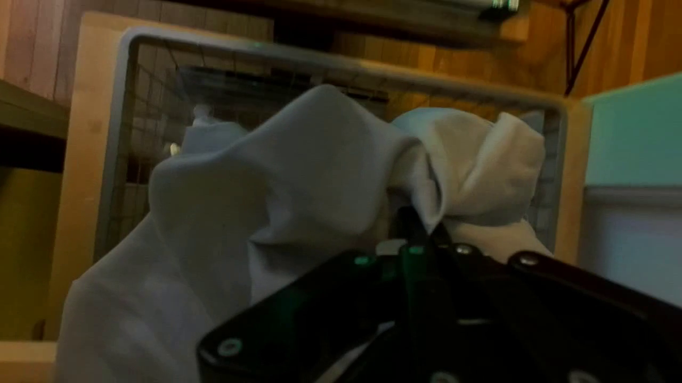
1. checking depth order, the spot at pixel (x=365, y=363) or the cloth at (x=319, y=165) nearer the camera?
the spot at pixel (x=365, y=363)
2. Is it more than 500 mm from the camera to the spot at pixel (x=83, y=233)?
no
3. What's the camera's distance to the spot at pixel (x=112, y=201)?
~409 mm
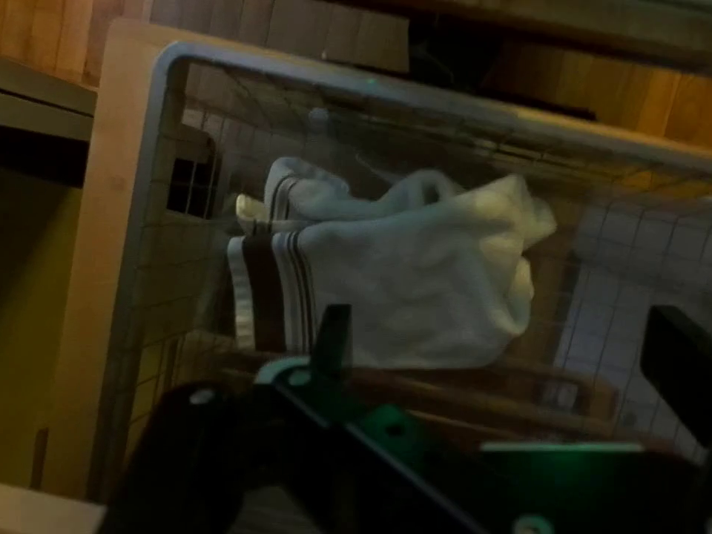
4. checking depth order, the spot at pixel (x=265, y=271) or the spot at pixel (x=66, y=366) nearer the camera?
the spot at pixel (x=66, y=366)
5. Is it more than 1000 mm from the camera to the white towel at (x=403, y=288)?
no
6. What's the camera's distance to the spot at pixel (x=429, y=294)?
~499 mm
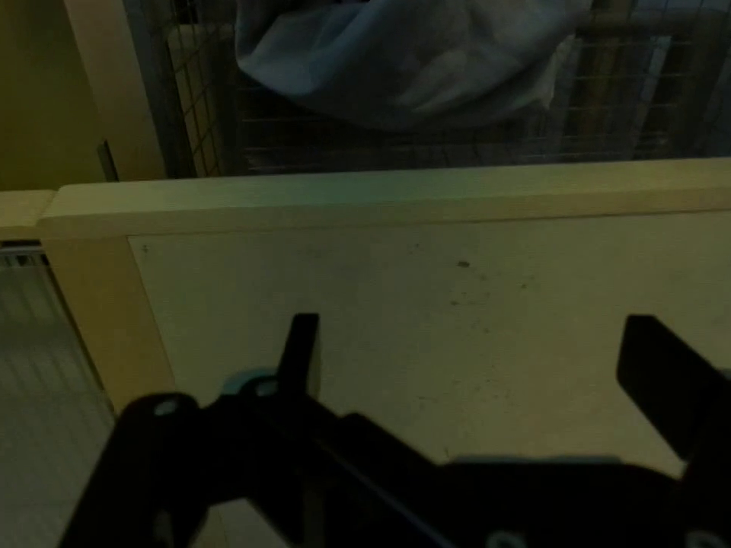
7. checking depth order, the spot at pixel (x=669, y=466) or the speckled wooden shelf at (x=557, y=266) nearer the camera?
the speckled wooden shelf at (x=557, y=266)
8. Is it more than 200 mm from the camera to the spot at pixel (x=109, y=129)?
yes
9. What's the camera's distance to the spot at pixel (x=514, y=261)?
~328 mm
